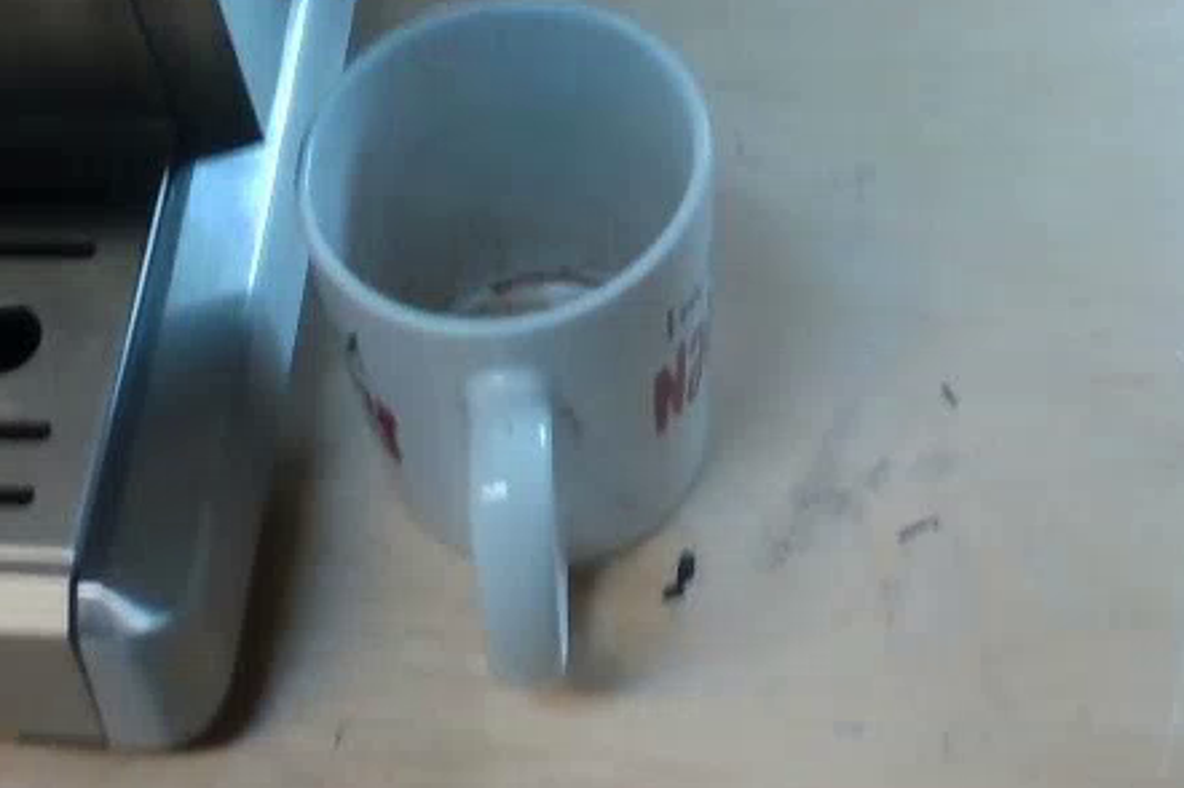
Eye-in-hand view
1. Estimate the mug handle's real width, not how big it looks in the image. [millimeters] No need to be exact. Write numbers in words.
seventeen millimetres
